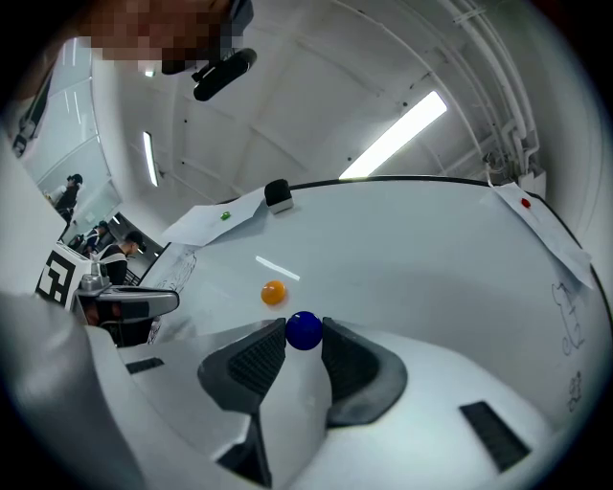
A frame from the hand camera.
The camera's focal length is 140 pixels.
Q: Is pixel (x=207, y=202) set back farther from the camera than the blue magnet near (x=305, y=331)?
a: No
b: Yes
A: b
Q: Range to pixel (x=341, y=125)?
a: 1.6 metres
b: 0.9 metres
A: a
Q: Can you tell me whether pixel (x=257, y=135) or pixel (x=388, y=147) is closer to the camera?
a: pixel (x=257, y=135)
b: pixel (x=388, y=147)
A: b
Q: Depth to pixel (x=350, y=147), please.
a: 1.8 metres
b: 3.8 metres
A: a
Q: Find the real distance, not the image one, between pixel (x=388, y=147) and the blue magnet near (x=305, y=331).
a: 0.9 metres
b: 0.5 metres
c: 0.3 metres
d: 1.5 metres
A: d
Q: Give the range difference of pixel (x=235, y=158) relative to pixel (x=325, y=211).
a: 2.2 metres
b: 1.0 metres
A: a
